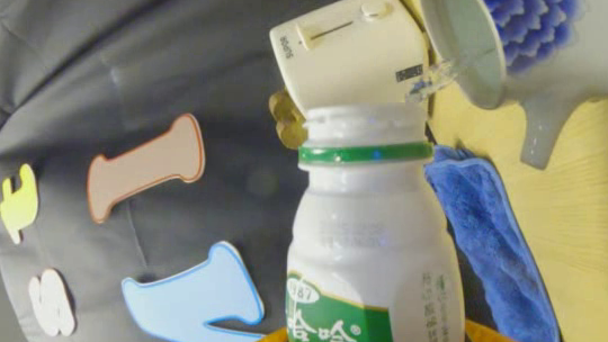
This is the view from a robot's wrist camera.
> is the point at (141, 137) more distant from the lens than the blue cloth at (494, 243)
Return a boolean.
True
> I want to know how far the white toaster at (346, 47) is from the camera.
Approx. 40.2 centimetres
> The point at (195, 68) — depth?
Approx. 71.4 centimetres
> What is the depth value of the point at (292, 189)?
Approx. 60.4 centimetres
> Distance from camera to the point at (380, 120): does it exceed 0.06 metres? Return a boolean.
True
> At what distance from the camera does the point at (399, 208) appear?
Approx. 9.0 centimetres
